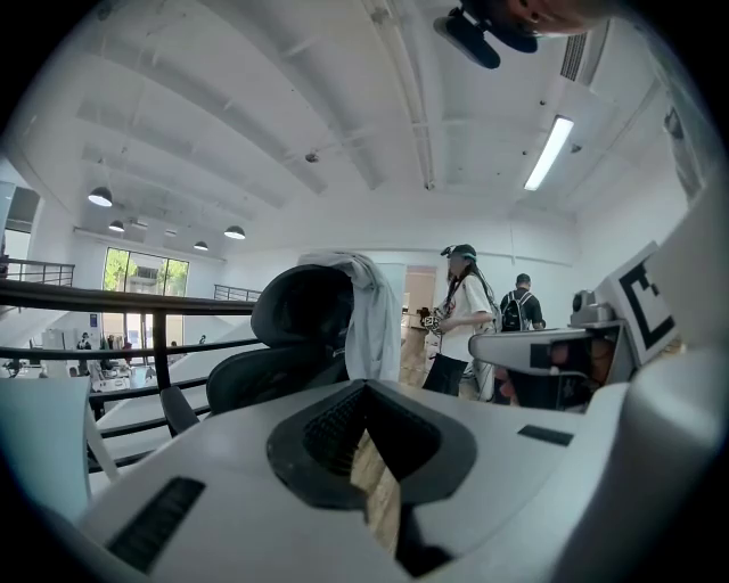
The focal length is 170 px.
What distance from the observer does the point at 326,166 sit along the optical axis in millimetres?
2955

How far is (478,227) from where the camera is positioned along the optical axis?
8.617 feet

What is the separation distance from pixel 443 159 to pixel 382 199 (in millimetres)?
1494

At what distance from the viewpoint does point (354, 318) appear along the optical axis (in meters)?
0.319

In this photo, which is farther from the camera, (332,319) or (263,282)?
(263,282)

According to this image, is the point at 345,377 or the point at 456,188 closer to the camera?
the point at 345,377

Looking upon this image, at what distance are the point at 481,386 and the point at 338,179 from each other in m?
4.214

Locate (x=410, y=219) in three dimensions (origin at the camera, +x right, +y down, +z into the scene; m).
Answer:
(0.915, -1.442, 3.122)

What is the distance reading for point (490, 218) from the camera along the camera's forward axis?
254.2cm

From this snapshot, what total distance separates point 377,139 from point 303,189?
228.6 centimetres

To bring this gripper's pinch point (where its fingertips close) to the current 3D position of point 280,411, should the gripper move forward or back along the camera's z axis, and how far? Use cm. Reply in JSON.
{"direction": "back", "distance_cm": 4.5}

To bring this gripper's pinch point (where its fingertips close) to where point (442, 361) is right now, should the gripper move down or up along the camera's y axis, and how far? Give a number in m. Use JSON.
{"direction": "down", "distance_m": 0.443}

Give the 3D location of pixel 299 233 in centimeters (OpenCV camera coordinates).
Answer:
(-170.2, -156.6, 424.0)

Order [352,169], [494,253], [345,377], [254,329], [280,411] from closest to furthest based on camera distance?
[280,411], [254,329], [345,377], [494,253], [352,169]

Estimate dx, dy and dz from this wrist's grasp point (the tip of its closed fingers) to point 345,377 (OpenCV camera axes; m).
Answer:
(-0.048, 0.136, 0.250)

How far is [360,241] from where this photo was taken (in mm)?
3542

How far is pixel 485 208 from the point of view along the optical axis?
257.1cm

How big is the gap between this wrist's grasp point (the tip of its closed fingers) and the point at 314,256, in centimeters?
24.3

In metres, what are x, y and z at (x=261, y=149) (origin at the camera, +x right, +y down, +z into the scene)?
(-1.850, -2.608, 2.294)

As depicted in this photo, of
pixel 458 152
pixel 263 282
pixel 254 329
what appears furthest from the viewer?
pixel 263 282

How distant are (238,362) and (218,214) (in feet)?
19.990

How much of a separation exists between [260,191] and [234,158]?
44.18 inches

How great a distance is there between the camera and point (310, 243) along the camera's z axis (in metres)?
4.103

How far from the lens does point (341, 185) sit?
3.528 metres

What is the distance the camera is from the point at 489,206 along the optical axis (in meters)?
2.542

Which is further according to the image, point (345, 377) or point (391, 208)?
point (391, 208)

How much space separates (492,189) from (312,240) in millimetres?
4074
